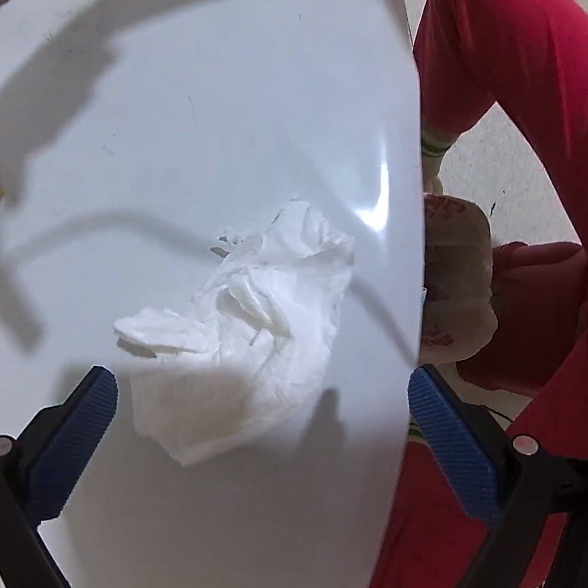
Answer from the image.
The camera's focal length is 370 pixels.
Check whether the white tissue at (246, 353) measures more than 40 mm from side to side.
A. No
B. Yes
Answer: B
What's the range from the camera to the white tissue at (246, 353)?
A. 145 mm
B. 76 mm
Answer: A
